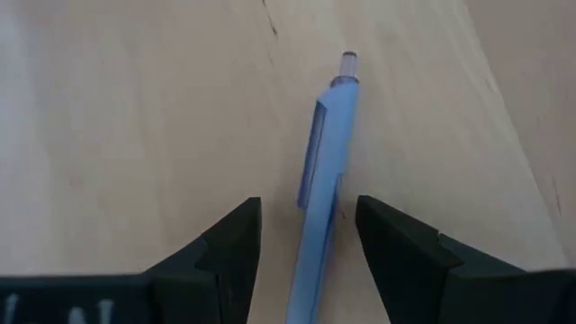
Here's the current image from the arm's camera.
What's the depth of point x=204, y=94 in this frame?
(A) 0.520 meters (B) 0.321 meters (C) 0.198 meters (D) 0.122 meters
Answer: (D)
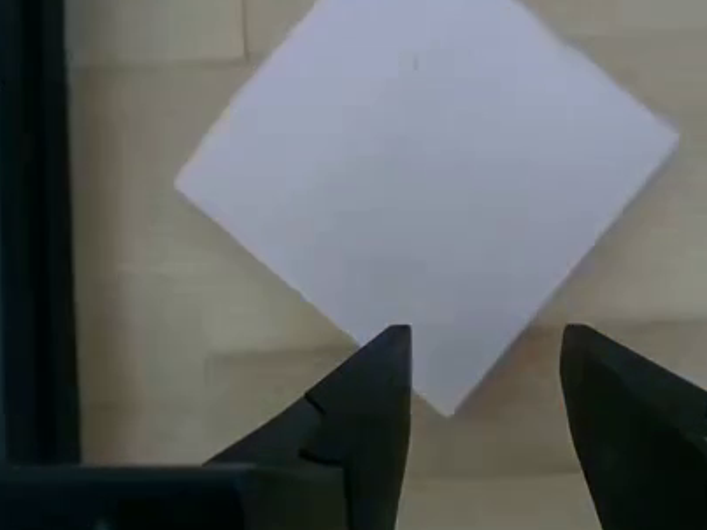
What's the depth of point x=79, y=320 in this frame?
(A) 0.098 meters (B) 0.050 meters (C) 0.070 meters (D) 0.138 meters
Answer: (D)
